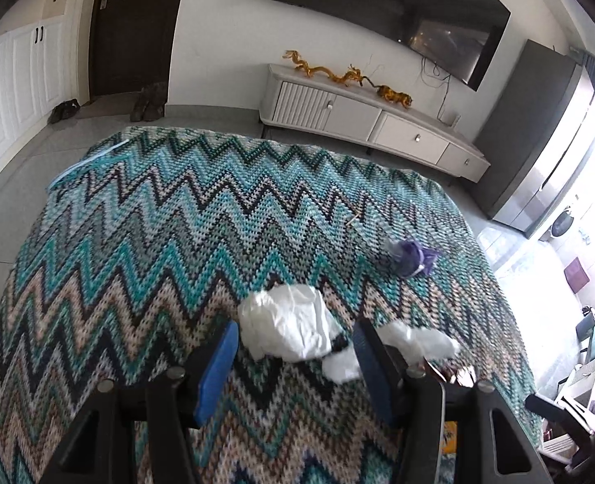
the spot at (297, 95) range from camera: 115cm
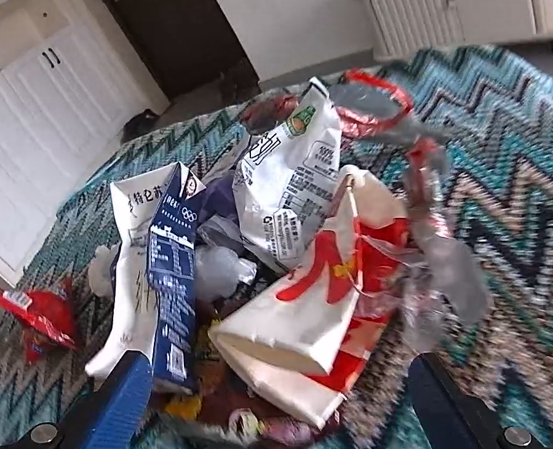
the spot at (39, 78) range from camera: 184cm
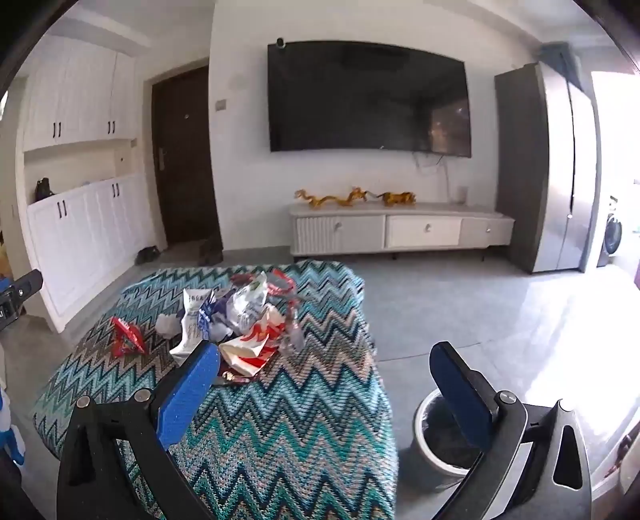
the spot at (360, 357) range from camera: 31cm
